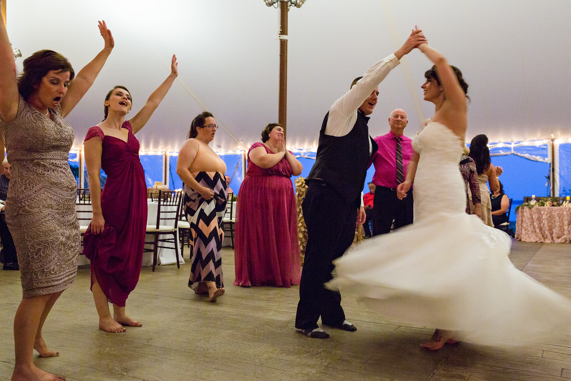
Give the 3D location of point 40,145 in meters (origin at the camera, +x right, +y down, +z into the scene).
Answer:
(-0.93, -0.17, 1.68)

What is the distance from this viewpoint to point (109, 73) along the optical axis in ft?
39.3

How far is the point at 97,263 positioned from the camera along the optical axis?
2.43 metres

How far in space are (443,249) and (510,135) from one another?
11.5 meters

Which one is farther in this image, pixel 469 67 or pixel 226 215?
pixel 469 67

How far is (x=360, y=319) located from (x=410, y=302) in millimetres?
977

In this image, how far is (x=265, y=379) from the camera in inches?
67.3

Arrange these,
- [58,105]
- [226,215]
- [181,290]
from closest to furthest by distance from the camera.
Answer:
1. [58,105]
2. [181,290]
3. [226,215]

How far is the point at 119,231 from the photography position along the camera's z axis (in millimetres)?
2432

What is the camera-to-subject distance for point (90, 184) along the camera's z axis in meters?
2.35

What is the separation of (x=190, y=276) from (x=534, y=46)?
8.93 metres

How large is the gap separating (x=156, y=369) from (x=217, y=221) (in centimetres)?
161

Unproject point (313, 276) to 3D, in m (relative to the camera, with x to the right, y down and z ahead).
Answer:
(0.14, 0.45, 2.31)

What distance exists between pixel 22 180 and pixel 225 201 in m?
1.80

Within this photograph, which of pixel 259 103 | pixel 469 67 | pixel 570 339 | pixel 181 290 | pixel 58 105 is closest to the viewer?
pixel 58 105

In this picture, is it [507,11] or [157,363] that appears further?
[507,11]

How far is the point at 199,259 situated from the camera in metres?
3.29

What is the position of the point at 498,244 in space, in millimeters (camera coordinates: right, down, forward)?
(919, 234, 1902)

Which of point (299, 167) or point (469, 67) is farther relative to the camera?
point (469, 67)

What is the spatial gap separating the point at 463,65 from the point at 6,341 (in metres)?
10.2

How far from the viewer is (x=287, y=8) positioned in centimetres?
529

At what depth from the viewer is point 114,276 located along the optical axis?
2.46 metres

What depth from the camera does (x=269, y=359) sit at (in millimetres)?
1945
